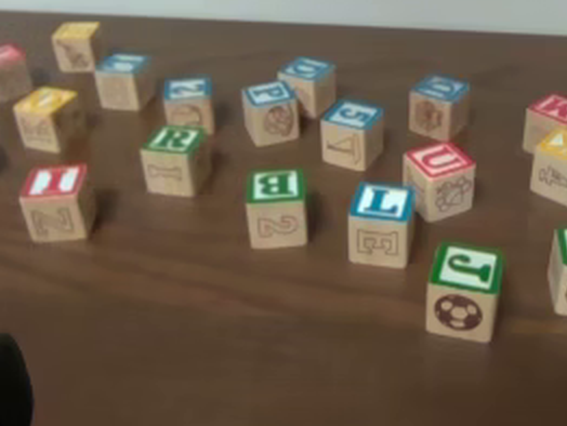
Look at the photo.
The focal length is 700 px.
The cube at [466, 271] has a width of 30 millimetres.
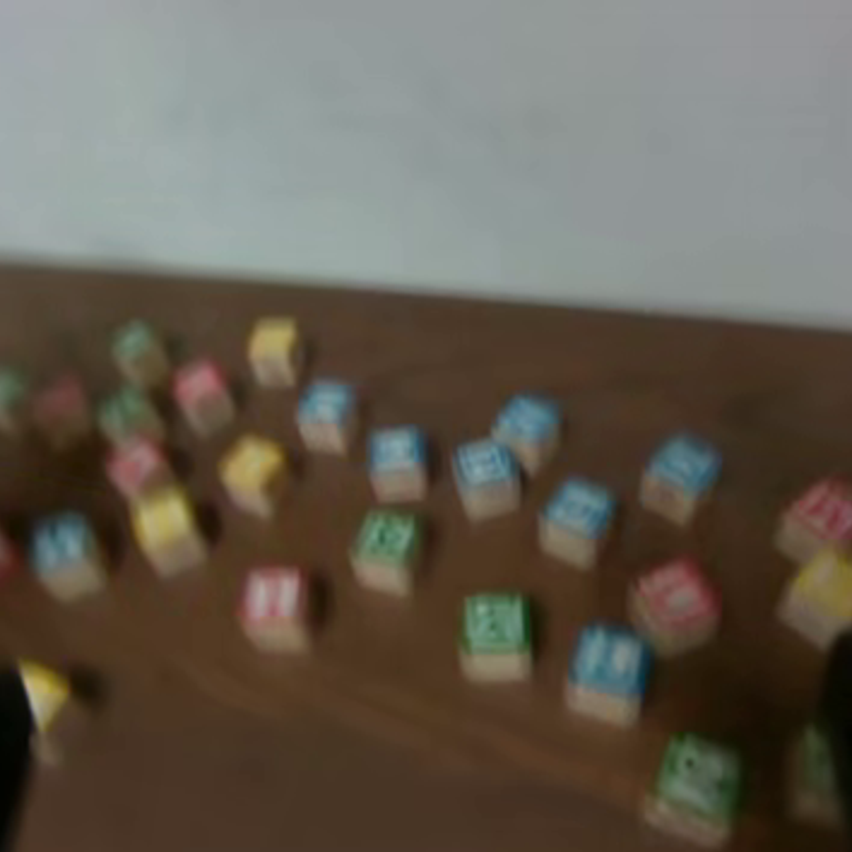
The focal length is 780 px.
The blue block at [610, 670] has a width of 34 millimetres.
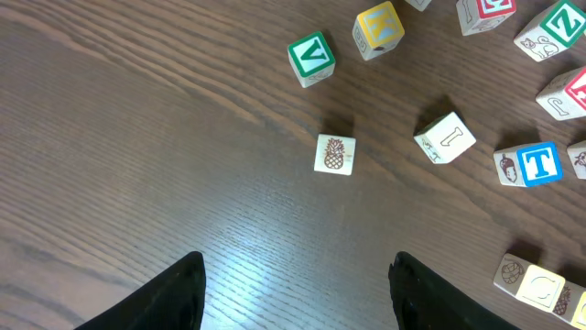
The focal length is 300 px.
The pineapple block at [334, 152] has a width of 30 millimetres.
